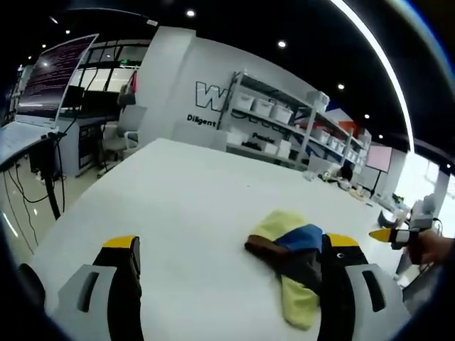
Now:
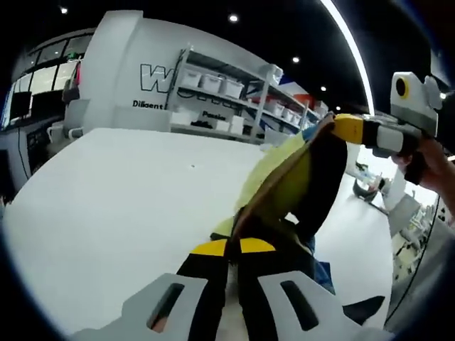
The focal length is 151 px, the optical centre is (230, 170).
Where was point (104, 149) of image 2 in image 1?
[178, 160]
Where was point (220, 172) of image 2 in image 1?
[269, 193]
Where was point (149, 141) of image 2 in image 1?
[214, 160]
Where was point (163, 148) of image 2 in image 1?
[227, 168]
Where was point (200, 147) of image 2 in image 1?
[254, 171]
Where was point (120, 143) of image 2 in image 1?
[190, 158]
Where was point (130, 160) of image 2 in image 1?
[204, 173]
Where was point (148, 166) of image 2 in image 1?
[219, 181]
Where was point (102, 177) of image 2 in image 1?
[186, 182]
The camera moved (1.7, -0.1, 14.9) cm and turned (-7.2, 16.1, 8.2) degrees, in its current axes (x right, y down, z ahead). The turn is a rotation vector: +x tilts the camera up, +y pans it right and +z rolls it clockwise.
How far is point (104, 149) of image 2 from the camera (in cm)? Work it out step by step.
In image 1: (178, 160)
Lens distortion: too large to triangulate
Depth: about 32.5 cm
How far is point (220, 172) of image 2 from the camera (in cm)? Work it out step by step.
In image 1: (269, 193)
Lens distortion: small
With the camera's turn undone = (269, 193) rotated by (7.2, -16.1, -8.2) degrees = (227, 171)
Disparity in x = 227 - 220 = 7 px, too small to triangulate
Depth: about 34.3 cm
